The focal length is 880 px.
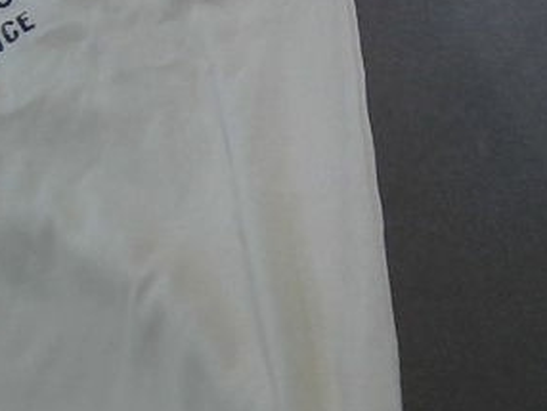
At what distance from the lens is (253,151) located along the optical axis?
28.0 centimetres

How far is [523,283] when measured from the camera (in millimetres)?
251

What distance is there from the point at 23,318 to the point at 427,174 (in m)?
0.135

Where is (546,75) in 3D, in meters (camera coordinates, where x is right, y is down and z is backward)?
(0.086, -0.041, -0.274)

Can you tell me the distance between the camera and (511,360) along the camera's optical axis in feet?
0.799

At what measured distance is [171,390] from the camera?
26.1 centimetres

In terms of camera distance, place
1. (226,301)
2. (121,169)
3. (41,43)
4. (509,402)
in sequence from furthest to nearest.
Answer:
(41,43) > (121,169) > (226,301) > (509,402)

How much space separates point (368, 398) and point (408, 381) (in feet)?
0.086

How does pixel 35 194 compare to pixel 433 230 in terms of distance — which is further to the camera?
pixel 35 194

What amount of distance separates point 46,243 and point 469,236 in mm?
135

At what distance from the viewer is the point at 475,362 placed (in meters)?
0.246

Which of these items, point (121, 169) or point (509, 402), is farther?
point (121, 169)

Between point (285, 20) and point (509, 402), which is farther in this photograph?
point (285, 20)

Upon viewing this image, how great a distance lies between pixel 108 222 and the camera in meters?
0.289

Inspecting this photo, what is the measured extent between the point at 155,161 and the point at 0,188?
54 mm

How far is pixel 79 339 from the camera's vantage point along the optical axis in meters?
0.278

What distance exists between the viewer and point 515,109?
27.2 centimetres

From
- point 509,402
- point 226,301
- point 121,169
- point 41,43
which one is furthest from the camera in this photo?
point 41,43

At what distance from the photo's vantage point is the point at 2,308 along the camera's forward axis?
0.288m

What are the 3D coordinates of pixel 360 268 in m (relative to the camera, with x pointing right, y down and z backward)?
(0.024, 0.017, -0.244)

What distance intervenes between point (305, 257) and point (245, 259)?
0.020m

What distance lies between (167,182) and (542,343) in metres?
0.126

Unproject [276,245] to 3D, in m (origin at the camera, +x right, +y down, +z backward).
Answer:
(0.001, 0.012, -0.262)
